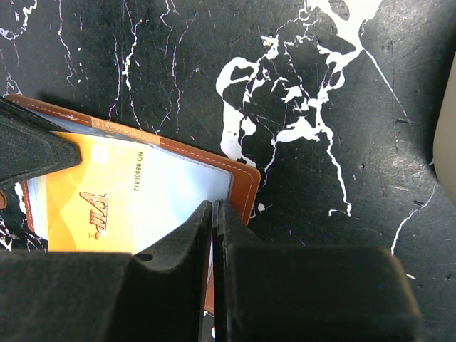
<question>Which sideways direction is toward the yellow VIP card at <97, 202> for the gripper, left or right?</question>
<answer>Left.</answer>
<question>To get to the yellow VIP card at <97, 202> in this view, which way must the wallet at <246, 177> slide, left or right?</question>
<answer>Left.</answer>
